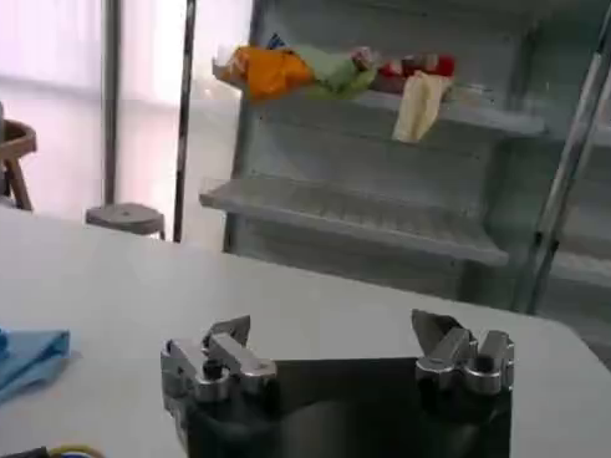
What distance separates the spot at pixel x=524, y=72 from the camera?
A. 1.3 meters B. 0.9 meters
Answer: A
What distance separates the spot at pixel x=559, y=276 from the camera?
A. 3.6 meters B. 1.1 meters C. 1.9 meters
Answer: B
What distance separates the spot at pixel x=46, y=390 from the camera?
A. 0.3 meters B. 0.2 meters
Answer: A
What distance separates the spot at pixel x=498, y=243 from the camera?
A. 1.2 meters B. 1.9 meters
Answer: A
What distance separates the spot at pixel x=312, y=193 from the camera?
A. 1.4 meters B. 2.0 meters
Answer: A
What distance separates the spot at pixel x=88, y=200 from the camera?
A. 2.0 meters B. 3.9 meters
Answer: A
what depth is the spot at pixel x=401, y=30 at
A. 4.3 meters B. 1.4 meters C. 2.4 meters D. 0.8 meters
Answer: B
